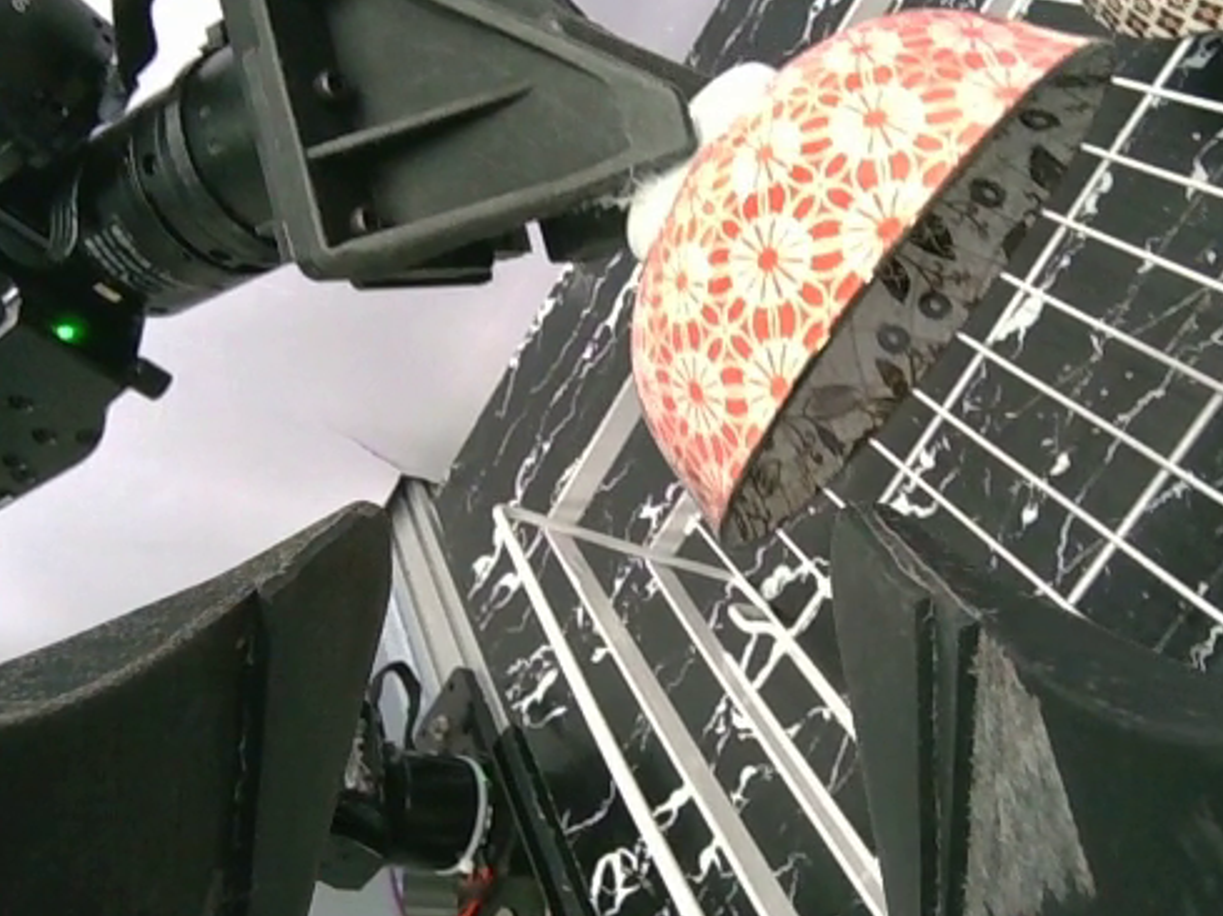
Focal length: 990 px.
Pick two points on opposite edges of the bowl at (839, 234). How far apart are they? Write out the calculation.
Physical span ≈ 9.1 cm
Opposite edges: (669, 462), (987, 19)
Span in the image = √((987 − 669)² + (462 − 19)²) = 545 px
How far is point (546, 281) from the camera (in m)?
0.762
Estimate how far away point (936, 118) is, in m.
0.143
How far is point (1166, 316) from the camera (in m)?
0.353
